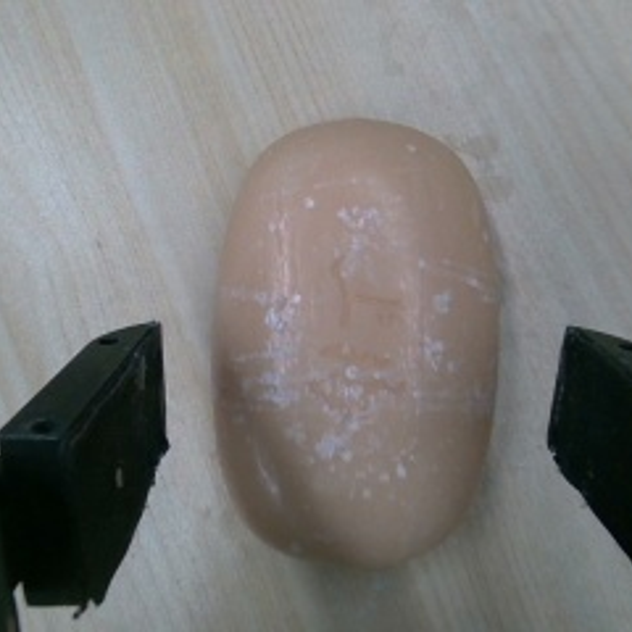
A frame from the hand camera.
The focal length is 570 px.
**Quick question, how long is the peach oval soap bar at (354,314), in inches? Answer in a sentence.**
A ruler laid along the peach oval soap bar at (354,314) would read about 3.5 in.

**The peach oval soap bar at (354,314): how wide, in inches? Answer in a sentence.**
Measured across, the peach oval soap bar at (354,314) comes to 2.2 in.

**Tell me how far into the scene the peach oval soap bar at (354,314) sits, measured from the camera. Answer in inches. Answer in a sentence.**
Seen from the camera, the peach oval soap bar at (354,314) lies at a depth of 4.2 in.

